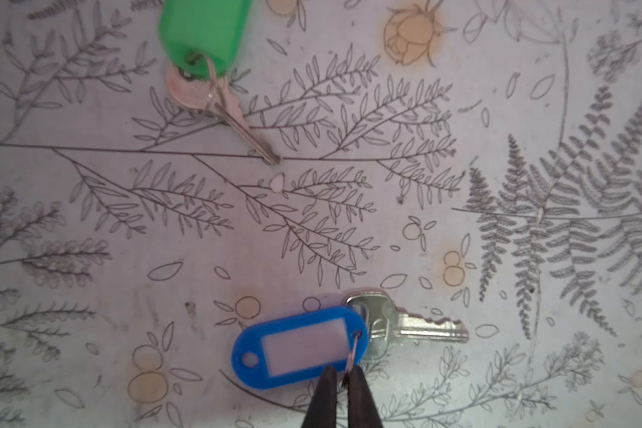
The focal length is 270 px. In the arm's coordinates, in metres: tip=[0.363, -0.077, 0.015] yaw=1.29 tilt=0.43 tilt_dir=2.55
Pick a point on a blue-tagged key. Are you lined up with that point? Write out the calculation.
Blue-tagged key: pixel (284, 350)
Where the gripper would land: (338, 369)
Error right in the picture ≈ -0.020 m
Error up in the picture ≈ 0.010 m
Picture right, in the arm's axes = (cos(yaw), sin(yaw)) = (cos(1.29), sin(1.29)) = (0.277, 0.961)
Picture up, in the arm's axes = (-sin(yaw), cos(yaw)) = (-0.961, 0.277)
Move = error right * picture right + error up * picture up = -0.020 * (0.277, 0.961) + 0.010 * (-0.961, 0.277) = (-0.015, -0.016) m
New position = tip + move = (0.363, -0.077) + (-0.015, -0.016) = (0.348, -0.093) m
Length of the move = sqrt((-0.015)^2 + (-0.016)^2) = 0.022 m
Lined up (within 0.02 m)? 0.022 >= 0.02, so no
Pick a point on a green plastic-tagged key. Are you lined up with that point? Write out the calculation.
Green plastic-tagged key: pixel (205, 11)
Where the gripper would land: (338, 369)
Error right in the picture ≈ -0.042 m
Error up in the picture ≈ 0.115 m
Picture right, in the arm's axes = (cos(yaw), sin(yaw)) = (cos(1.29), sin(1.29)) = (0.277, 0.961)
Picture up, in the arm's axes = (-sin(yaw), cos(yaw)) = (-0.961, 0.277)
Move = error right * picture right + error up * picture up = -0.042 * (0.277, 0.961) + 0.115 * (-0.961, 0.277) = (-0.122, -0.009) m
New position = tip + move = (0.363, -0.077) + (-0.122, -0.009) = (0.241, -0.086) m
Length of the move = sqrt((-0.122)^2 + (-0.009)^2) = 0.122 m
Lined up (within 0.02 m)? 0.122 >= 0.02, so no
